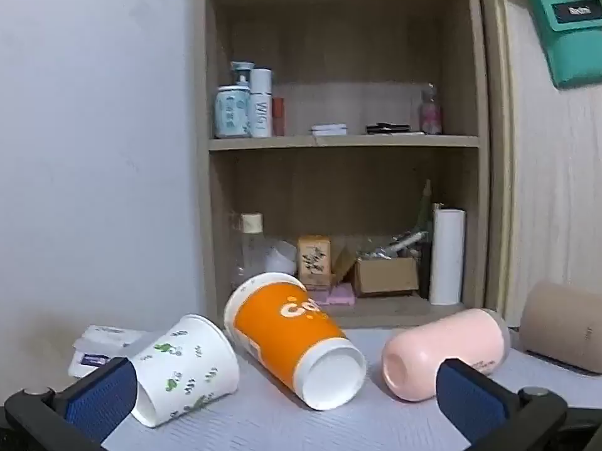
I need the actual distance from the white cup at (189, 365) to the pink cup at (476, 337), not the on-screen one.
Around 23.7 centimeters.
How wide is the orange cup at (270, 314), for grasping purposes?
Around 6.7 centimeters.
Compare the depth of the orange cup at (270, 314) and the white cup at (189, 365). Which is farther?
The orange cup.
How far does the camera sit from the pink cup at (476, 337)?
Around 36.9 centimeters.
